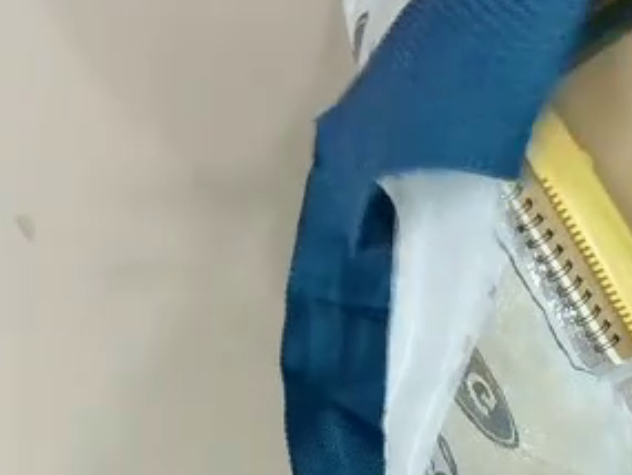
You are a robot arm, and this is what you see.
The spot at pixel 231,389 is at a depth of 0.372 m.
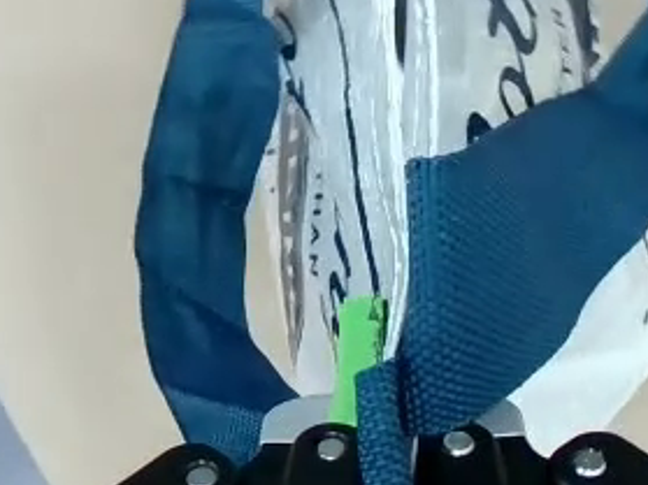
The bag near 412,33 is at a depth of 0.131 m.
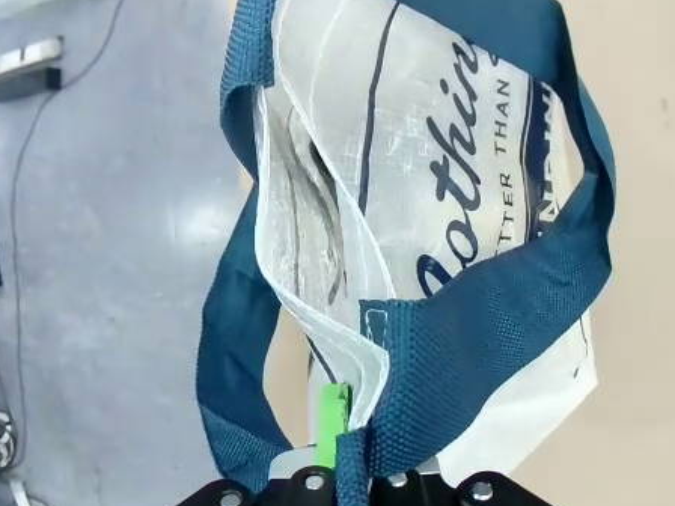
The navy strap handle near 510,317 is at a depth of 0.162 m.
